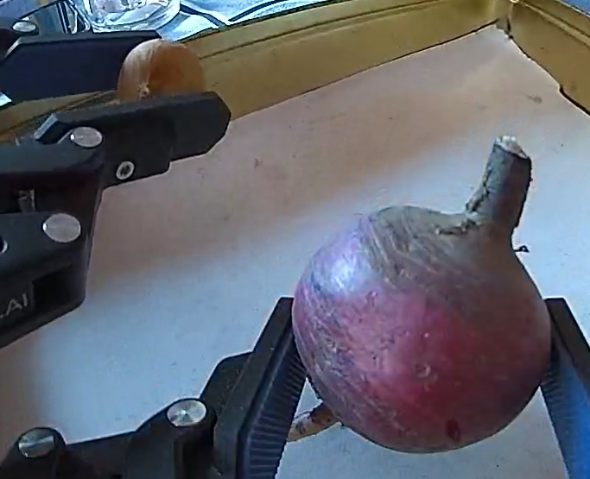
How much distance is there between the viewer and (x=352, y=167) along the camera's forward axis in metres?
0.202

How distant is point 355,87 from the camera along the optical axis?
0.752 feet

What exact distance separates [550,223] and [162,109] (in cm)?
13.8

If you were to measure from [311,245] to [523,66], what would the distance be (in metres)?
0.149

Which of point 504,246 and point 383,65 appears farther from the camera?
point 383,65

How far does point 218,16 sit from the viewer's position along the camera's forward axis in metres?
0.299

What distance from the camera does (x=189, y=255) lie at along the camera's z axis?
0.179 meters

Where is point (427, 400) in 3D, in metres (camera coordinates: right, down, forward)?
(0.021, 0.027, 0.083)

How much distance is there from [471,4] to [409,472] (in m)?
0.212

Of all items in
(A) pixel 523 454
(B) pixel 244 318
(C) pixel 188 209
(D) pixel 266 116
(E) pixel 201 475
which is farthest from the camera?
(D) pixel 266 116

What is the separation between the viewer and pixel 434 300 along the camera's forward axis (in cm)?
8.5

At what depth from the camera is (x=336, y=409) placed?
94 mm

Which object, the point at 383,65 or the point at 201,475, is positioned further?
the point at 383,65

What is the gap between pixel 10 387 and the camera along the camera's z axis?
0.482ft

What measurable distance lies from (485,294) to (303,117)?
0.495ft

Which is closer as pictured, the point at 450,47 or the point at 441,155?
the point at 441,155

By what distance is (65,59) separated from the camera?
5.34 inches

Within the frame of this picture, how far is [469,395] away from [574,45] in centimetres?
19.9

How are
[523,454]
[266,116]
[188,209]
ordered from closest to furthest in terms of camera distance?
[523,454], [188,209], [266,116]

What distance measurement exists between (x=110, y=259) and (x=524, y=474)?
14.6 cm

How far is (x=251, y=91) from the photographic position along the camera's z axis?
21.5 centimetres

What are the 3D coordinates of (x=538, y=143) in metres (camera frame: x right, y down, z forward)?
(0.102, -0.040, 0.204)

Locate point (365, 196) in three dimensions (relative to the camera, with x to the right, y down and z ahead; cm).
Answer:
(2.6, -1.6, 19.2)
